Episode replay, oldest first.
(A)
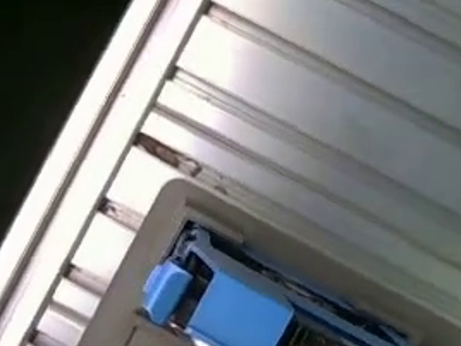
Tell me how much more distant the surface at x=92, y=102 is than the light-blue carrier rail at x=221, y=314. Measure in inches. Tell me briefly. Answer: About 6.2 inches further away.
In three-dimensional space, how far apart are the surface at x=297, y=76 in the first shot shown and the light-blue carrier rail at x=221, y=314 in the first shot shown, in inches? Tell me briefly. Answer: 7.5 inches
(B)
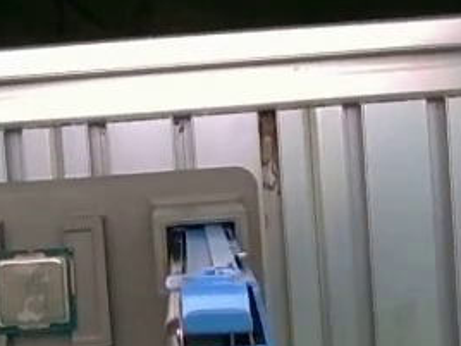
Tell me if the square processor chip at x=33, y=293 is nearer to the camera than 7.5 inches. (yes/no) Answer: no
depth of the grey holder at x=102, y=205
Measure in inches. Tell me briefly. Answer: 12.1 inches.
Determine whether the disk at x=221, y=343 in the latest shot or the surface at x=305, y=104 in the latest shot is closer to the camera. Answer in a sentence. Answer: The disk at x=221, y=343 in the latest shot is closer.
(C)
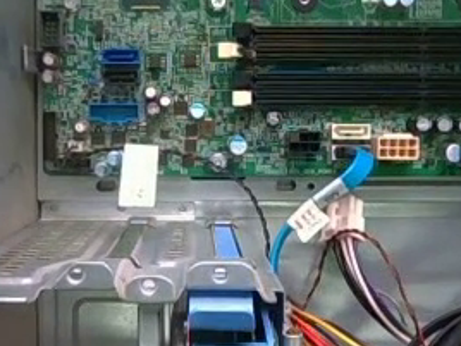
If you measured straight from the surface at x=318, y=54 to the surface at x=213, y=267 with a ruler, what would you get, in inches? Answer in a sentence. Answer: They're about 6.2 inches apart.
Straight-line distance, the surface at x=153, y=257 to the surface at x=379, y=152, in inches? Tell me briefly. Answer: About 5.4 inches, straight-line.
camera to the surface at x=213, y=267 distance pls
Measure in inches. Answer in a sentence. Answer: The depth is 6.7 inches.
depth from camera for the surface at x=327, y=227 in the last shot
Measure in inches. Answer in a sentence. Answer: I'd say 12.2 inches.
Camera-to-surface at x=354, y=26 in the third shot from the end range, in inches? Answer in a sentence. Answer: It's roughly 14.4 inches from the lens.
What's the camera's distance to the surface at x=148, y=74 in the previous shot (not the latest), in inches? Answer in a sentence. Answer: I'd say 12.4 inches.
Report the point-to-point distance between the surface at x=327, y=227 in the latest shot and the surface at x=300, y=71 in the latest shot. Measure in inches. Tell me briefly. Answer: Roughly 2.8 inches in a straight line.
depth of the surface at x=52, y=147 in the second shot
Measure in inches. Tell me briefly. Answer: Roughly 12.4 inches.
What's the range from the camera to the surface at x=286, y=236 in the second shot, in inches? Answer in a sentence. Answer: It's about 12.8 inches away.
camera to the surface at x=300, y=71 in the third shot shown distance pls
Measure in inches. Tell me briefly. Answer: About 11.9 inches.
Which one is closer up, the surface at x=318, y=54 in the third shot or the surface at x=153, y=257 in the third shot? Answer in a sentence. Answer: The surface at x=153, y=257 in the third shot is nearer.
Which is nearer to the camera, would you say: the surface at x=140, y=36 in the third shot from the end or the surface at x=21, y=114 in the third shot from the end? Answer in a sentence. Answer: The surface at x=140, y=36 in the third shot from the end is closer to the camera.
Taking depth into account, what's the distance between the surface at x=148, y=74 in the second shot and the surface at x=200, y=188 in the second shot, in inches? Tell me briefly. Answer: Roughly 2.3 inches.
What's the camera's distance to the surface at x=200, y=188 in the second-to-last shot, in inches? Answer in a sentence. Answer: It's roughly 12.2 inches from the lens.
